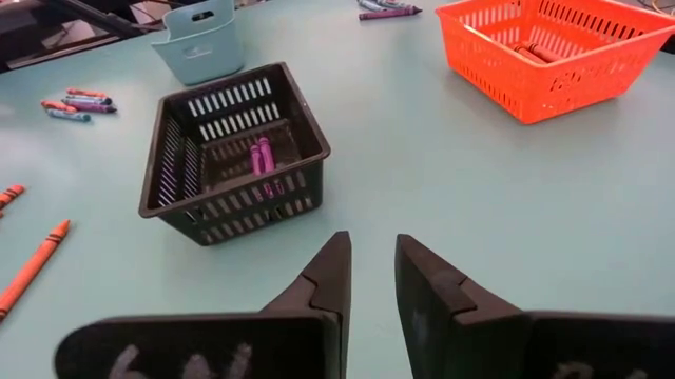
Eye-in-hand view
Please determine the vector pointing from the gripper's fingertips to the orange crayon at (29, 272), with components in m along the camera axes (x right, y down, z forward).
(-0.230, 0.037, 0.130)
